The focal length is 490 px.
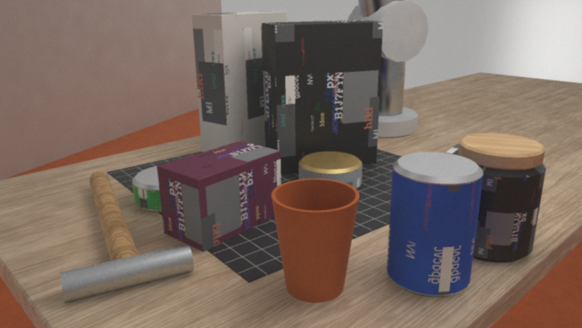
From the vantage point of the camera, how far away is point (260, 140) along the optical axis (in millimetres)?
793

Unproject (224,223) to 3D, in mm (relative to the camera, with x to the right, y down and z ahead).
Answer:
(-69, 62, 510)

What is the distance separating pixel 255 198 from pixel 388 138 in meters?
0.417

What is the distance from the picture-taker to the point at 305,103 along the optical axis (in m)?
0.684

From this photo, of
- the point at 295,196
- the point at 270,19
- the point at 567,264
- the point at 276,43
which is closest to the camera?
the point at 295,196

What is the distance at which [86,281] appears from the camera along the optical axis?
1.358 feet

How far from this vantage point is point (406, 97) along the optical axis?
1.234 metres

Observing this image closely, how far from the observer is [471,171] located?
0.395 m

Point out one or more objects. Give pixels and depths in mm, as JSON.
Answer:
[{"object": "can", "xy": [433, 223], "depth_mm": 394}, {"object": "hammer", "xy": [121, 254], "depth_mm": 447}, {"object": "cup", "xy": [315, 235], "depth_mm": 385}, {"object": "box", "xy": [231, 76], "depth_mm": 712}]

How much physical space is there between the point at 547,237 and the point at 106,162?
2.059 ft

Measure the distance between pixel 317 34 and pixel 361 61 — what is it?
79 mm

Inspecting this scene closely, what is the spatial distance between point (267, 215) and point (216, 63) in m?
0.262

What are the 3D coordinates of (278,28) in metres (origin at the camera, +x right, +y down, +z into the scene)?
(-0.017, -0.177, 0.639)

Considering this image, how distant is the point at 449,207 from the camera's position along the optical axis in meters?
0.388

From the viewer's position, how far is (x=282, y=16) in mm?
779

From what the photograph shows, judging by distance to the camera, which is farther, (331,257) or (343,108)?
(343,108)

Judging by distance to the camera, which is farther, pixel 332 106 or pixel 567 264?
pixel 567 264

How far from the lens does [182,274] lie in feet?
1.510
